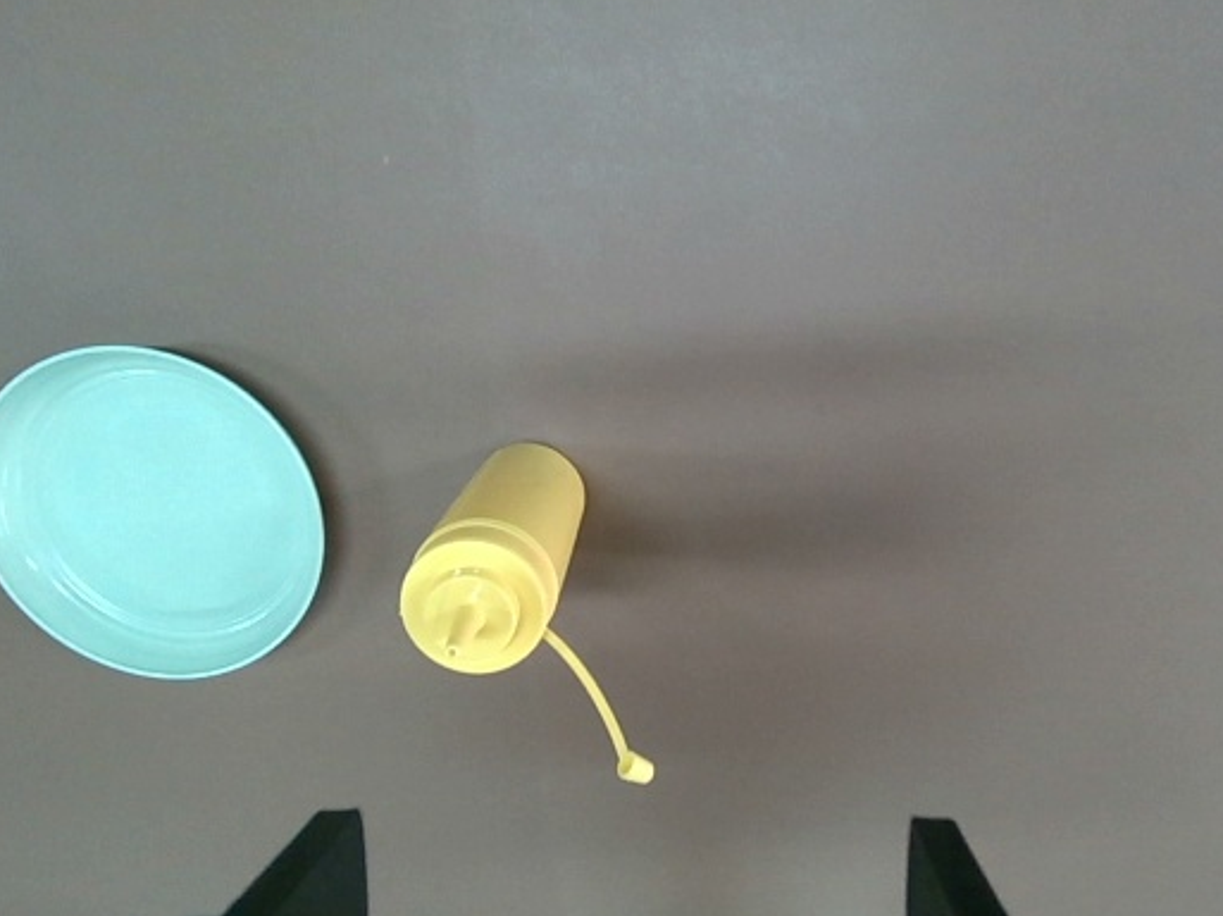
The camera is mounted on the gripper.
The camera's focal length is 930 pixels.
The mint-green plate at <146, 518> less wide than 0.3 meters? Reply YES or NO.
YES
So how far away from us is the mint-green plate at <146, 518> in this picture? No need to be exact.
0.54 meters
